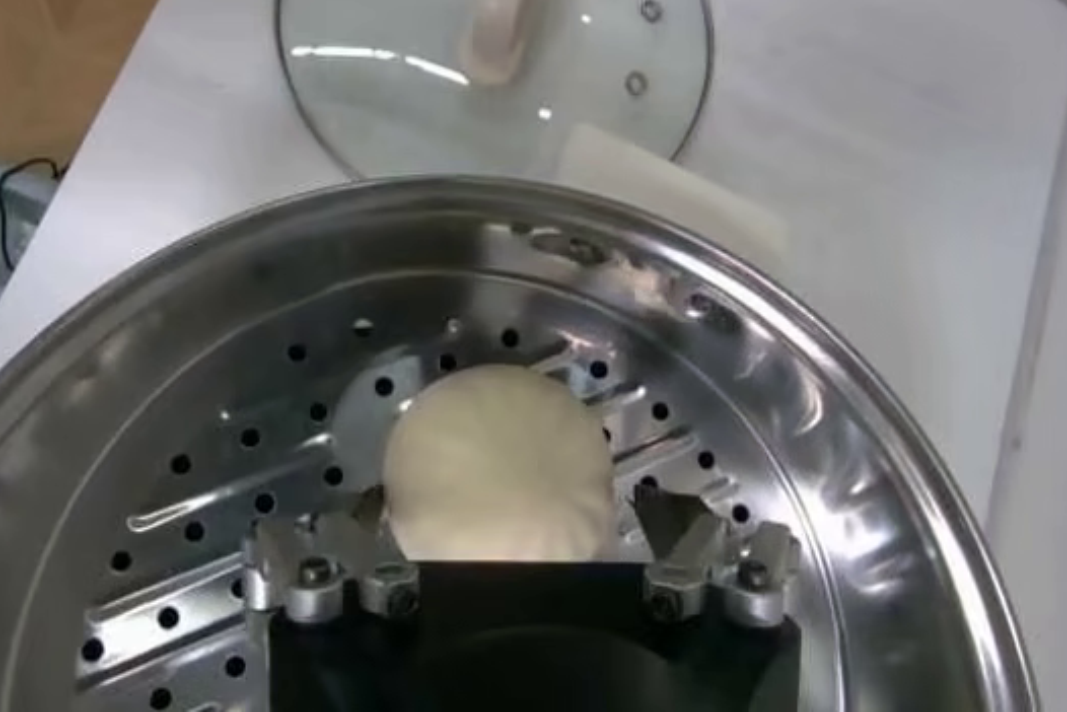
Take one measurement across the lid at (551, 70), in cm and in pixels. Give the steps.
Real span ≈ 27.4 cm
Edges: (287, 70), (706, 70)
Span in the image = 706 - 287 = 419 px
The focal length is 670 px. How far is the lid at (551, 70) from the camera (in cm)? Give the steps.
Depth = focal length * real span / span in the image = 670 * 27.4 / 419 = 43.8 cm
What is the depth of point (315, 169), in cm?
40.9
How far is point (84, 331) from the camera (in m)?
0.17
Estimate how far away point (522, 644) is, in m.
0.14
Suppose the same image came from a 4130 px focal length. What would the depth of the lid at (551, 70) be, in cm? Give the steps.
Depth = focal length * real span / span in the image = 4130 * 27.4 / 419 = 270.1 cm
